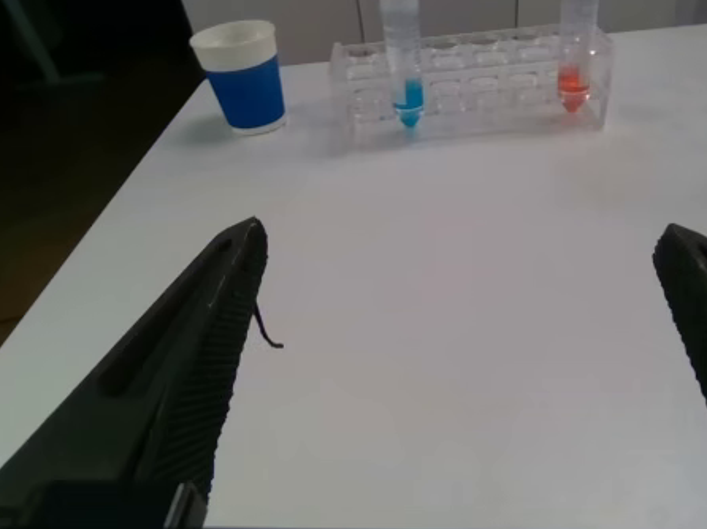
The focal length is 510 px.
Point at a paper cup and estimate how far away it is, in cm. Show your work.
Position in the image: (243, 94)
Edges: (231, 22), (244, 133)
Apparent size = sqrt((244 - 231)^2 + (133 - 22)^2) = 112 px
Actual size: about 10.7 cm
Distance = focal length * actual size / apparent size = 510 * 10.7 / 112 = 48.7 cm
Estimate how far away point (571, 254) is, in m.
0.336
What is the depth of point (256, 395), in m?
0.273
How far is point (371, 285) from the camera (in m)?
0.330
